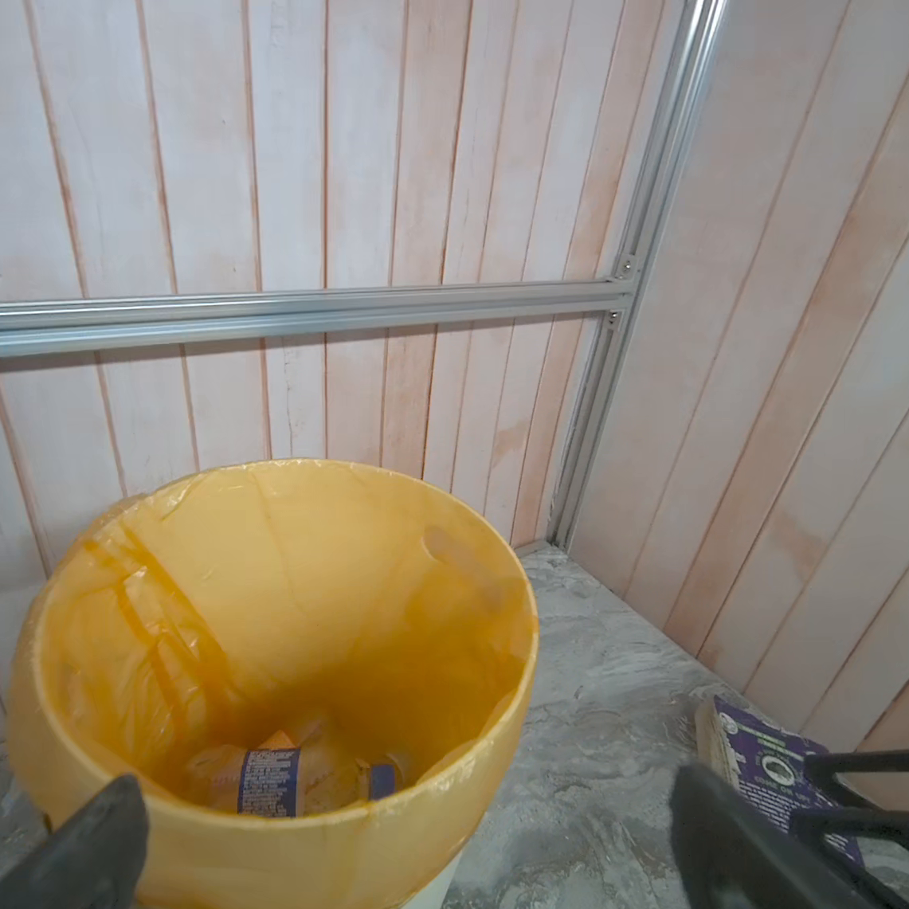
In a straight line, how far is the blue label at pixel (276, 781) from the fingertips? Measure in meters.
approximately 0.392 m
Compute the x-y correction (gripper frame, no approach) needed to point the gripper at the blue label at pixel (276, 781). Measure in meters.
0.103 m to the left, 0.300 m down
